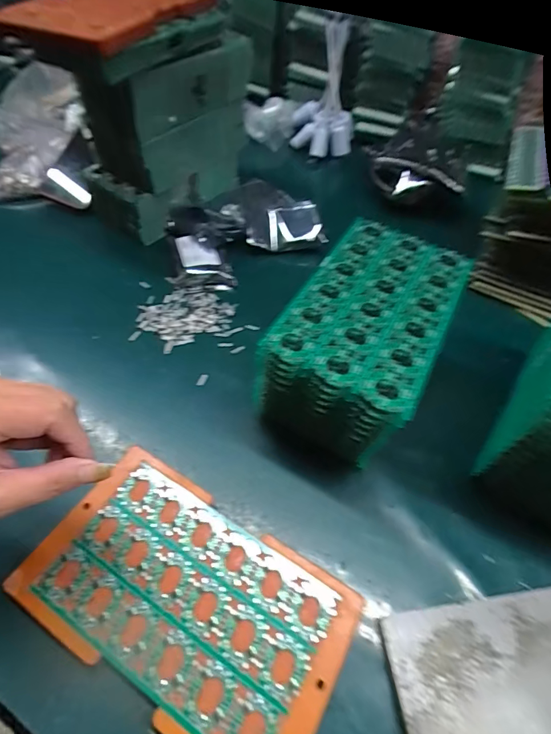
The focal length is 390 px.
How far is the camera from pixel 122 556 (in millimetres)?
313

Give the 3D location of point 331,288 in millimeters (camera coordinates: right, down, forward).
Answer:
(49, -69, 345)

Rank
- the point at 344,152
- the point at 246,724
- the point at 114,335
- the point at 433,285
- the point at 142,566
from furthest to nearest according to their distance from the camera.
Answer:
the point at 344,152, the point at 114,335, the point at 433,285, the point at 142,566, the point at 246,724

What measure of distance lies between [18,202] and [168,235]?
0.903 ft

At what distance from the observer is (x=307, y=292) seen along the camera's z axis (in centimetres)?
33.8

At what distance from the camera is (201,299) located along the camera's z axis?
51.5cm

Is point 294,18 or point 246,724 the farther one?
point 294,18

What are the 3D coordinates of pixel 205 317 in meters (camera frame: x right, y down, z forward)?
(-0.088, -0.063, 0.495)

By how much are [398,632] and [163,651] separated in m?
0.173

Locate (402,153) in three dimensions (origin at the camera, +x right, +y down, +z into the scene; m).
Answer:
(0.212, -0.358, 0.658)

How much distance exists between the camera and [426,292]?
354 mm

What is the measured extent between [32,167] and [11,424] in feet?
2.073

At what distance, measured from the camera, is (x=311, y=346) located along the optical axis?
0.984ft

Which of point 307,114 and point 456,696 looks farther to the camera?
point 307,114

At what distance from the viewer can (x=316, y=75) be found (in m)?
0.970

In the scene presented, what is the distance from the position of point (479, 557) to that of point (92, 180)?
0.660 m

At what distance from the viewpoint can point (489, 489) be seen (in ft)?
1.230

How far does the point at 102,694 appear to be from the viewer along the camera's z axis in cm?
26.8

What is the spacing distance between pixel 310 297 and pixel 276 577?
0.229 m

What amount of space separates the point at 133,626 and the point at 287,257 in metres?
0.476

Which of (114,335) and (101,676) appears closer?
(101,676)

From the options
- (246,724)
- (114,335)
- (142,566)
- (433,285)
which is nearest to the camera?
(246,724)

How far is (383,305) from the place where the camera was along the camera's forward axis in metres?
0.337
